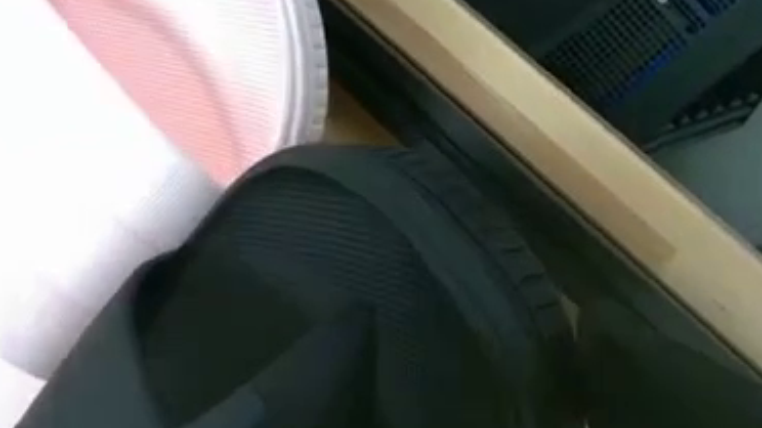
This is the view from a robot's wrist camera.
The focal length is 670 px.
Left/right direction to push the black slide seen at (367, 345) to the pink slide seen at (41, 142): left.
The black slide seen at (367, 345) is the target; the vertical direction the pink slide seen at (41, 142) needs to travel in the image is down.
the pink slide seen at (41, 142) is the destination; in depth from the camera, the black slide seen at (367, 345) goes farther
